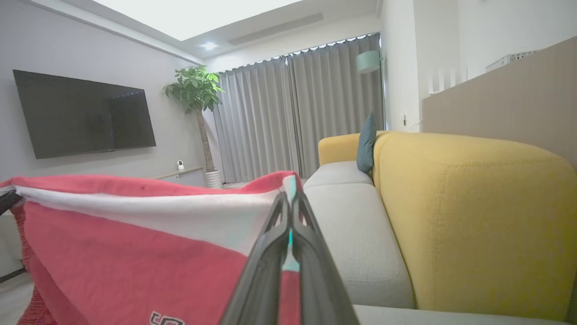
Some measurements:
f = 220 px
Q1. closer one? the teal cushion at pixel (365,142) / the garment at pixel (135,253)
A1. the garment

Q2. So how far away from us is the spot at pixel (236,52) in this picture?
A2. approximately 3.89 meters

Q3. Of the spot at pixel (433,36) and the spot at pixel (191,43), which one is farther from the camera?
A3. the spot at pixel (191,43)

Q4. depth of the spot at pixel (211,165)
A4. approximately 3.74 meters

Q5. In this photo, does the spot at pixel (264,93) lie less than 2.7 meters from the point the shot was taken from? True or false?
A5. false

